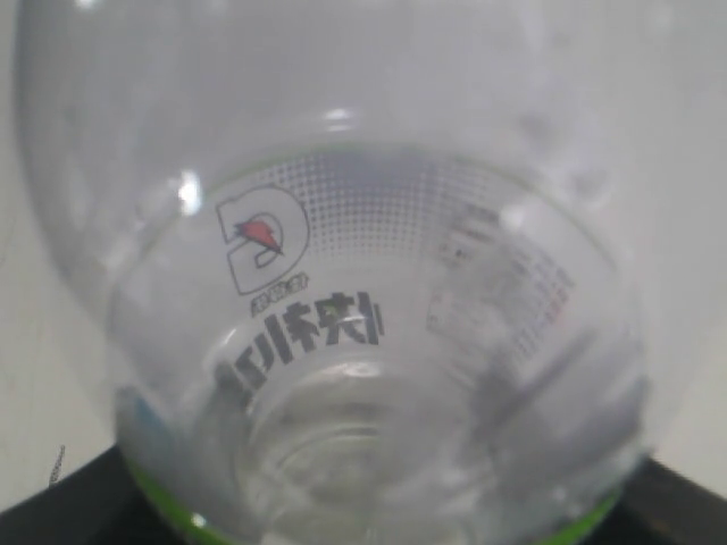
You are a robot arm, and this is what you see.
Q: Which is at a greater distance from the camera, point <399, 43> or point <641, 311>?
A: Point <399, 43>
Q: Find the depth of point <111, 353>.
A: 227 millimetres
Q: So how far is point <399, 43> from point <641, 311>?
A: 203 millimetres
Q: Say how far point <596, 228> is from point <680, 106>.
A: 110 millimetres
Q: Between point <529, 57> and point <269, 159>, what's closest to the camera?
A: Point <269, 159>
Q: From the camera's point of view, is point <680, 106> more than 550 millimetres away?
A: No
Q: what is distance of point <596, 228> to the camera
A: 272 millimetres
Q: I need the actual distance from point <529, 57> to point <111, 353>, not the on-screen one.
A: 277 millimetres
